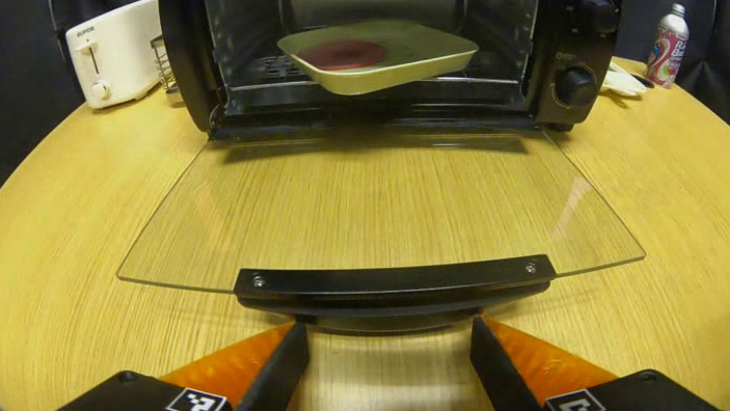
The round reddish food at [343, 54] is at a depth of 23.3 centimeters.
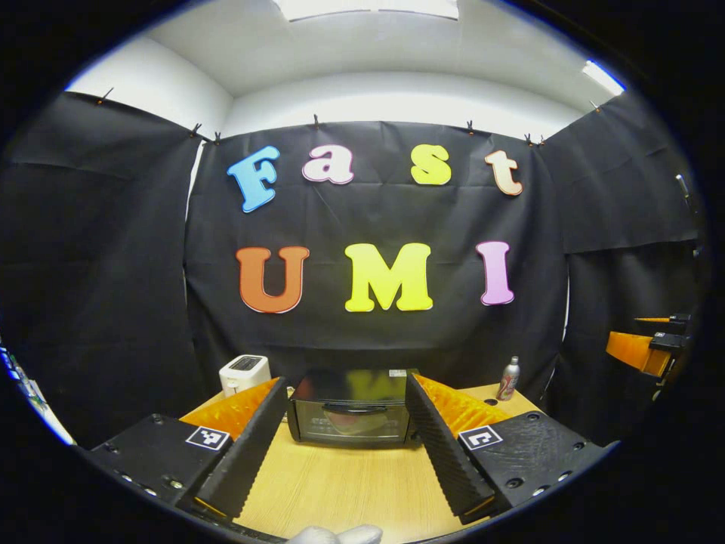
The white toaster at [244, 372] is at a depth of 57.9 centimeters.
